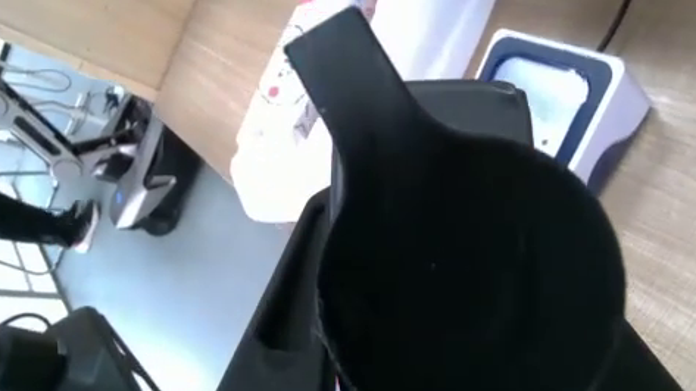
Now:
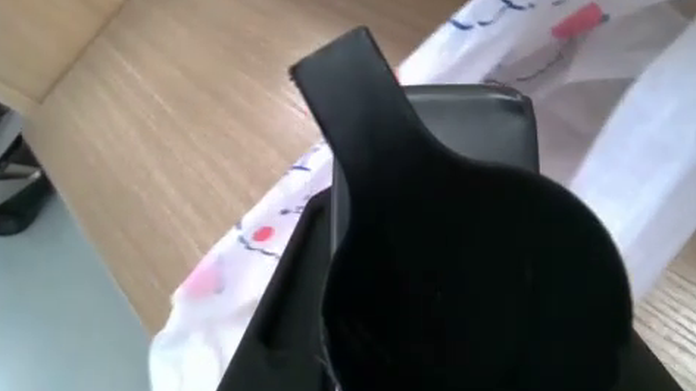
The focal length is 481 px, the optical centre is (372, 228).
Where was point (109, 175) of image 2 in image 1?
[205, 113]
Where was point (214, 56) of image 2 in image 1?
[248, 19]
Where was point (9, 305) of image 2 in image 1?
[177, 283]
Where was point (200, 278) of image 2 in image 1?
[250, 126]
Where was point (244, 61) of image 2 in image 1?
[265, 15]
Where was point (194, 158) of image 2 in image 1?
[248, 83]
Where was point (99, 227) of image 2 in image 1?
[205, 144]
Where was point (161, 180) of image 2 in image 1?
[232, 104]
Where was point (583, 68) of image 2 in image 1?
out of view
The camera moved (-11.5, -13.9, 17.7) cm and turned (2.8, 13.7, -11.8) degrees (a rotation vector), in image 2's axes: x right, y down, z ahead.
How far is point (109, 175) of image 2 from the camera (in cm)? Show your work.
Same point in image 1: (205, 113)
Lens distortion: small
Corrected for the turn = (205, 113) rotated by (-2.8, -13.7, 11.8) degrees = (95, 78)
Parallax in y = 78 - 175 = -97 px
Pixels from centre = 78 - 228 = -150 px
Depth = (focal length * move down - pixels from centre * move ahead) / parallax = (481 * (-13.9) - (-150) * 17.7) / (-97) = (-6685.9 - (-2655)) / (-97) = -4030.9 / (-97) = 41.6 cm
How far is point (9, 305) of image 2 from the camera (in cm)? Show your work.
Same point in image 1: (177, 283)
Lens distortion: small
Corrected for the turn = (177, 283) rotated by (-2.8, -13.7, 11.8) degrees = (13, 256)
Parallax in y = 256 - 305 = -49 px
Pixels from centre = 256 - 228 = 28 px
Depth = (focal length * move down - pixels from centre * move ahead) / parallax = (481 * (-13.9) - 28 * 17.7) / (-49) = (-6685.9 - 495.6) / (-49) = -7181.5 / (-49) = 146.6 cm
